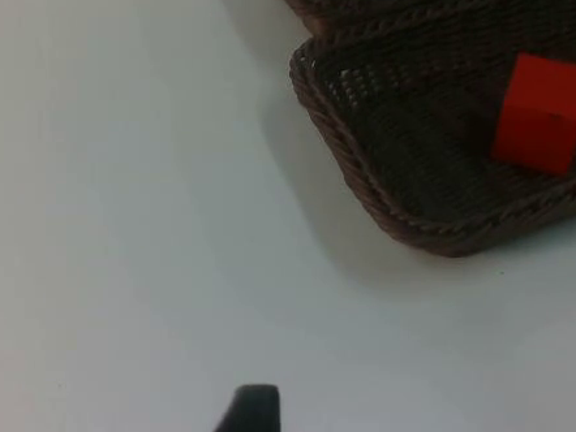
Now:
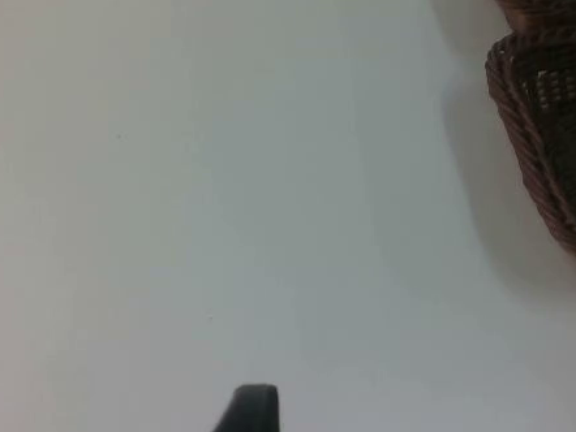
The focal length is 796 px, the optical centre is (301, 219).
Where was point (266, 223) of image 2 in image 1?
[102, 272]
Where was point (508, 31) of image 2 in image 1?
[307, 36]
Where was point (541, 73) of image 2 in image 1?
[344, 72]
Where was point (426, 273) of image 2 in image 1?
[273, 289]
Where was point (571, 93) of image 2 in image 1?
[376, 86]
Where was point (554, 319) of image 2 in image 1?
[400, 306]
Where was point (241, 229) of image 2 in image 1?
[77, 284]
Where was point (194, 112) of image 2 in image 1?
[5, 171]
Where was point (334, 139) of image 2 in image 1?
[158, 172]
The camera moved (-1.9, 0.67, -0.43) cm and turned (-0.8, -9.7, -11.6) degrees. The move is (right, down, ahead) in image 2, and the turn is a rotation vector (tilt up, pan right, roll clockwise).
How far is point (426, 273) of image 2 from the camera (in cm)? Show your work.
In image 1: (273, 289)
Lens distortion: small
With the camera's turn undone = (273, 289) rotated by (0.8, 9.7, 11.6) degrees = (395, 285)
Shift in x = 395 − 426 = -31 px
Pixels from centre = 395 − 301 = 94 px
Depth = (focal length × move right − pixels from centre × move ahead) ÷ shift = (796 × (-1.9) − 94 × (-0.43)) ÷ (-31) = (-1512.4 − (-40.42)) ÷ (-31) = -1471.98 ÷ (-31) = 47.5 cm
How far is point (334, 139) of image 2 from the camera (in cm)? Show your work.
In image 1: (158, 172)
Lens distortion: small
With the camera's turn undone = (158, 172) rotated by (0.8, 9.7, 11.6) degrees = (307, 148)
Shift in x = 307 − 334 = -27 px
Pixels from centre = 307 − 301 = 6 px
Depth = (focal length × move right − pixels from centre × move ahead) ÷ shift = (796 × (-1.9) − 6 × (-0.43)) ÷ (-27) = (-1512.4 − (-2.58)) ÷ (-27) = -1509.82 ÷ (-27) = 55.9 cm
